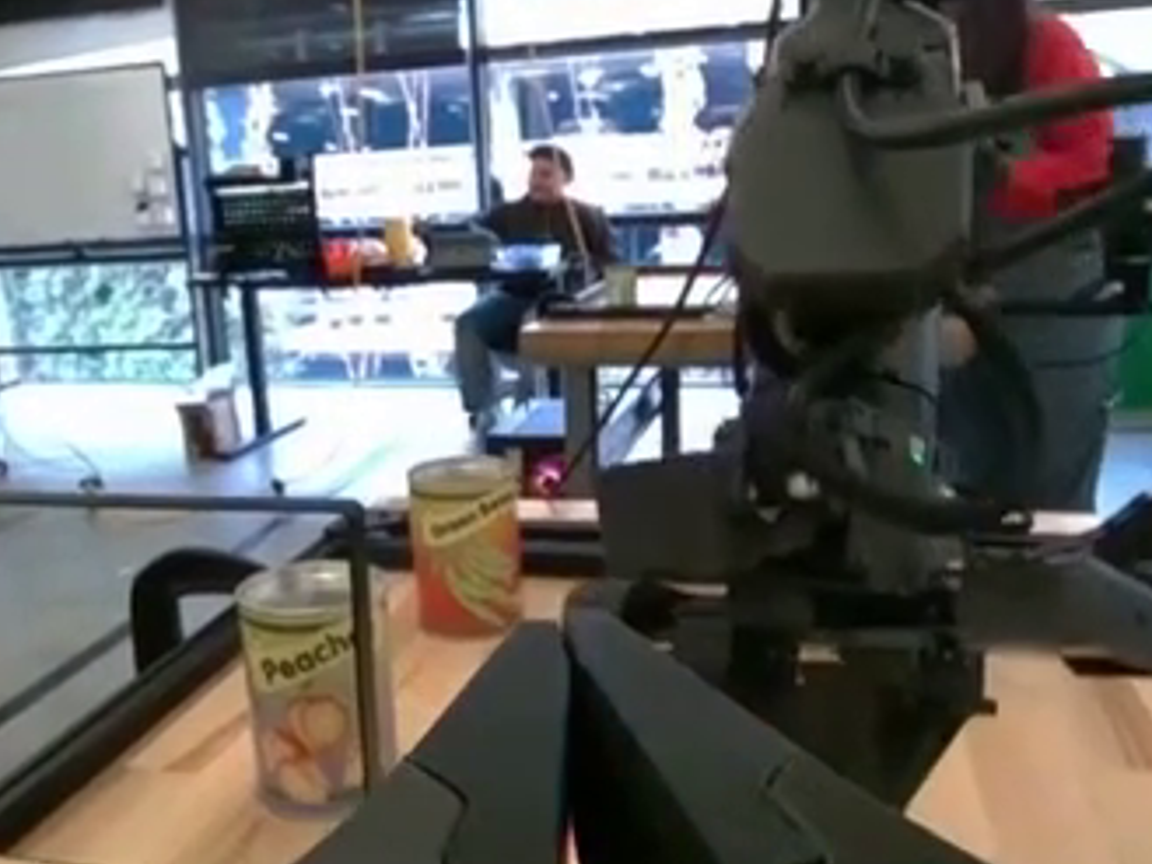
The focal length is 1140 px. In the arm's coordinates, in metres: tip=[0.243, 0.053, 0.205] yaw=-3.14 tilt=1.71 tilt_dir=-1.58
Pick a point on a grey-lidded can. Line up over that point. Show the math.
Grey-lidded can: at (295, 599)
Going straight down, the gripper lands: below the image
Offset right in the image ≈ -0.084 m
Offset up in the image ≈ 0.369 m
Image right, in the arm's axes = (cos(yaw), sin(yaw)) = (cos(-3.14), sin(-3.14)) = (-1.000, -0.002)
Image up, in the arm's axes = (-sin(yaw), cos(yaw)) = (0.002, -1.000)
Move = offset right × image right + offset up × image up = -0.084 × (-1.000, -0.002) + 0.369 × (0.002, -1.000) = (0.085, -0.369) m
Target = tip + move = (0.243, 0.053) + (0.085, -0.369) = (0.328, -0.316) m
Length of the move = √(0.085² + (-0.369)²) = 0.379 m
Lined up before the move (within 0.02 m)? 0.379 ≥ 0.02, so no
